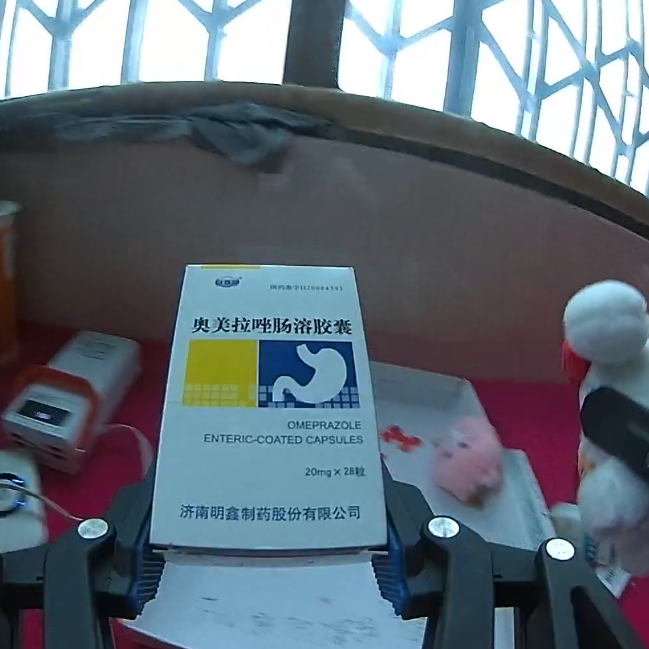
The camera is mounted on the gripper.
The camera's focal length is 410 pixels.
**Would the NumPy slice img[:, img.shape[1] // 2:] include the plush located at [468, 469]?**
Yes.

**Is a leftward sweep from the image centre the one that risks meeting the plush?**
No.

